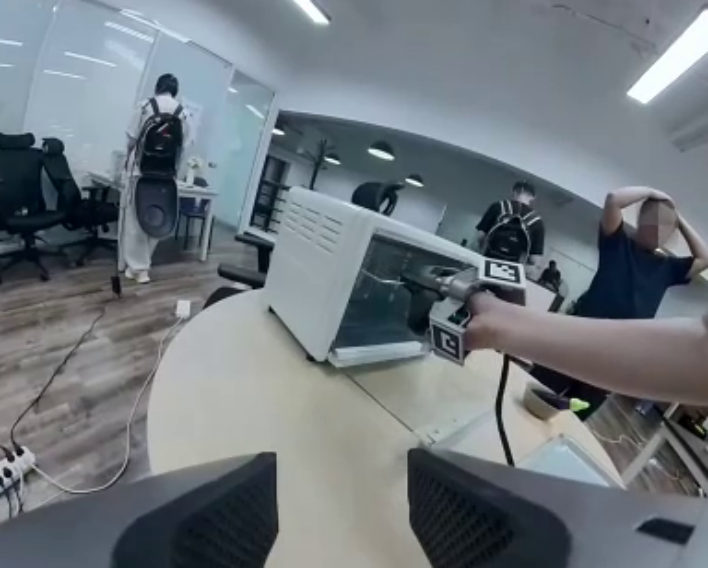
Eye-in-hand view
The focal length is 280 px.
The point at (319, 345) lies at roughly 0.44 m from the camera.
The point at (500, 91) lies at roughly 2.82 m from the camera.
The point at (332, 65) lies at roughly 3.66 m from the camera.
